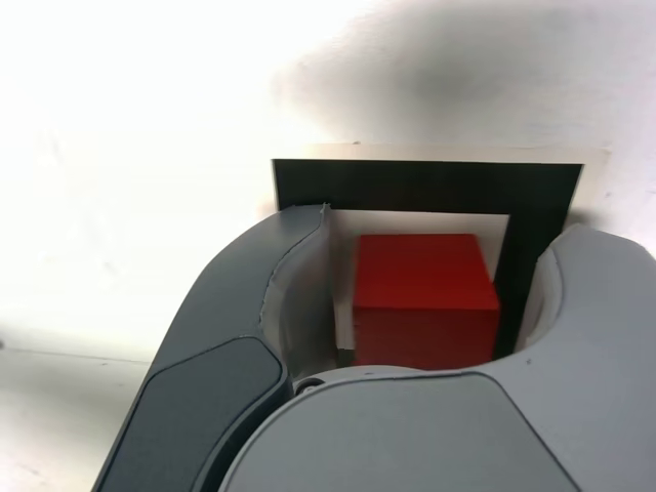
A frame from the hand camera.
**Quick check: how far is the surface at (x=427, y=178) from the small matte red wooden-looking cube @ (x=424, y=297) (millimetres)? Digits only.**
41

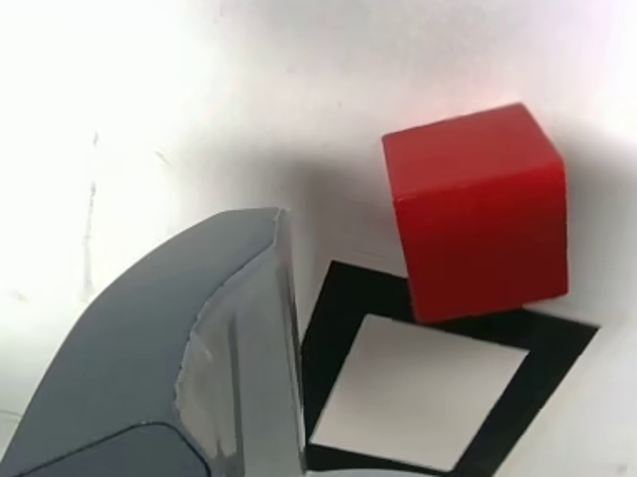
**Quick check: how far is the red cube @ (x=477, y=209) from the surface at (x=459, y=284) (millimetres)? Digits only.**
23

